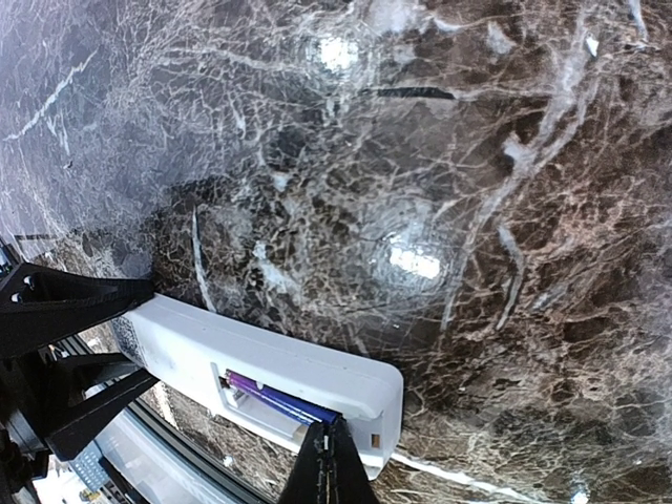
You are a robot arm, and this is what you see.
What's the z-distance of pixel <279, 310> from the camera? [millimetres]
I'd say 116 millimetres.

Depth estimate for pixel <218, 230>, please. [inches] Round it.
5 inches from the camera.

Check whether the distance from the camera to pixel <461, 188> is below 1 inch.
No

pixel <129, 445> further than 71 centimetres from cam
No

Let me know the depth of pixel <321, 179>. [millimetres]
Pixel <321, 179> sits about 90 millimetres away.

